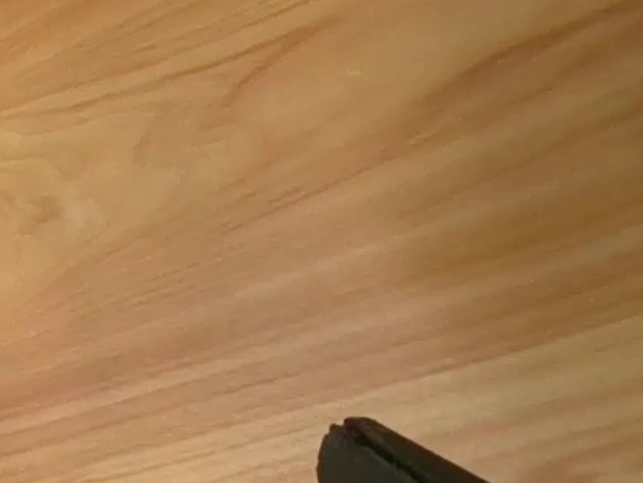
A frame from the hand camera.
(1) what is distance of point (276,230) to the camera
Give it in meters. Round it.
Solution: 0.26 m
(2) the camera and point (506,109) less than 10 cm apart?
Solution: No
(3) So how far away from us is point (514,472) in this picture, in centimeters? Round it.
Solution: 25 cm
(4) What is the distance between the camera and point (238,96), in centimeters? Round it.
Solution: 26 cm
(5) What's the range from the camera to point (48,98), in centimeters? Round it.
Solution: 28 cm
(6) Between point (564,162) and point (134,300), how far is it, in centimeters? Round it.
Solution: 11 cm
